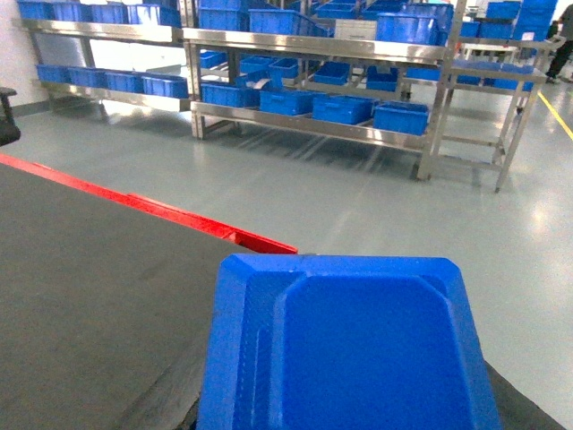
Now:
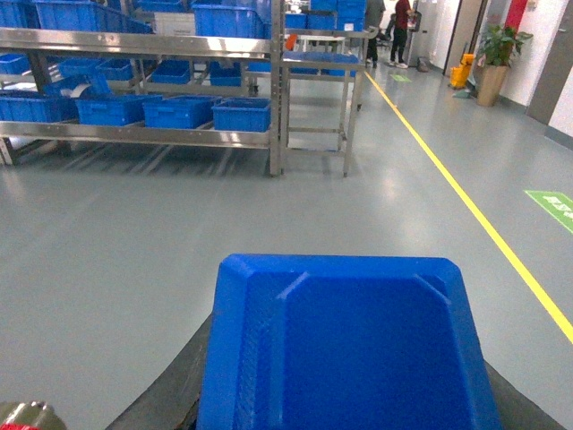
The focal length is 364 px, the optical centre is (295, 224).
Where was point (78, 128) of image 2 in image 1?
[257, 114]
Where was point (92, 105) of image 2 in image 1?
[273, 96]
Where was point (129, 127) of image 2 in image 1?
[298, 117]
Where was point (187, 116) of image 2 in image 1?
[350, 113]
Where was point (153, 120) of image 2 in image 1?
[320, 113]
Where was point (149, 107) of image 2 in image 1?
[319, 102]
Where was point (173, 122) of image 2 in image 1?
[336, 117]
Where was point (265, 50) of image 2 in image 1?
[438, 57]
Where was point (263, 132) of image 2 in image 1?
[419, 135]
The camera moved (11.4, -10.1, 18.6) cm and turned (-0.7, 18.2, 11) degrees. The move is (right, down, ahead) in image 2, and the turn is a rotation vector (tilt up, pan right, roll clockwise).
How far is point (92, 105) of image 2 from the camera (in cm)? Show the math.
In image 1: (273, 96)
Lens distortion: small
With the camera's turn undone = (273, 96) rotated by (0.7, -18.2, -11) degrees = (123, 99)
Parallax in x = 123 - 92 = 31 px
Pixels from centre = 123 - 295 = -172 px
Depth = (focal length × move right - pixels from centre × move ahead) / parallax = (364 × 11.4 - (-172) × 18.6) / 31 = (4149.6 - (-3199.2)) / 31 = 7348.8 / 31 = 237.1 cm
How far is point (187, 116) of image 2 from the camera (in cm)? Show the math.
In image 1: (350, 113)
Lens distortion: small
With the camera's turn undone = (350, 113) rotated by (0.7, -18.2, -11) degrees = (211, 109)
Parallax in x = 211 - 187 = 24 px
Pixels from centre = 211 - 295 = -84 px
Depth = (focal length × move right - pixels from centre × move ahead) / parallax = (364 × 11.4 - (-84) × 18.6) / 24 = (4149.6 - (-1562.4)) / 24 = 5712 / 24 = 238.0 cm
